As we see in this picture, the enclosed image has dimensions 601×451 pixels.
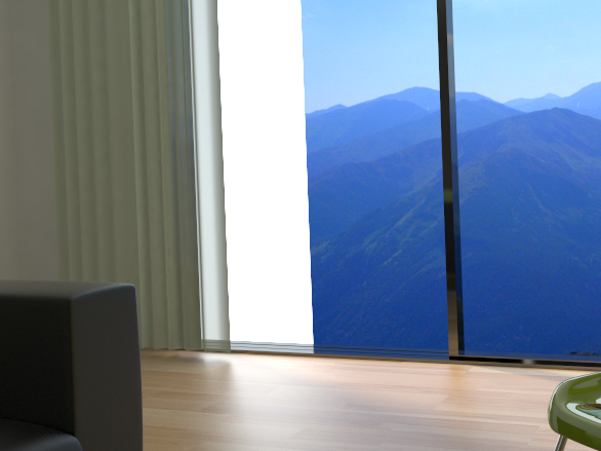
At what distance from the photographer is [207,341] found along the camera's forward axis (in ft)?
14.4

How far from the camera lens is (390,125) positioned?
1017 centimetres

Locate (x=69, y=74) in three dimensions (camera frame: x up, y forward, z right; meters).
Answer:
(0.77, 4.67, -1.18)

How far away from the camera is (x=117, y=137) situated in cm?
454

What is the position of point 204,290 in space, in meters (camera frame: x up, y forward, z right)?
(-0.31, 4.38, -0.46)

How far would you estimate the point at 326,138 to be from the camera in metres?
10.1

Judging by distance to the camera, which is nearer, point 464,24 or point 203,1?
point 203,1

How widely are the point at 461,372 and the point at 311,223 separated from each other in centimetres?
635

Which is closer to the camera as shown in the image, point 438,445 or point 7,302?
point 7,302

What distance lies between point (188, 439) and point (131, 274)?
1.66 m

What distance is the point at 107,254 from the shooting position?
4.64 metres

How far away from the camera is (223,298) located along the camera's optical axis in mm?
4358

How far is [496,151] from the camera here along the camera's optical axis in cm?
997

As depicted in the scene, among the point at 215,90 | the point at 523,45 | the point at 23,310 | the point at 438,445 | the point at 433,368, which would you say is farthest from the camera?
the point at 523,45

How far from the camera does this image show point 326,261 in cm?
1020

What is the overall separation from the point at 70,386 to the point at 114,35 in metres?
2.87

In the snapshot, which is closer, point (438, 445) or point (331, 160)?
point (438, 445)

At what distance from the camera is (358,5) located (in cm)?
1009

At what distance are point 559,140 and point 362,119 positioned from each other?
2.17 metres

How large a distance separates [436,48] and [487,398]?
7191mm

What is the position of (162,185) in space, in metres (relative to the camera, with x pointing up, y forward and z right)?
(0.20, 4.44, -0.67)

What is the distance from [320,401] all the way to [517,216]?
22.7 feet

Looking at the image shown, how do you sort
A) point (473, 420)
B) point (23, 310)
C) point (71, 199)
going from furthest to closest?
point (71, 199)
point (473, 420)
point (23, 310)
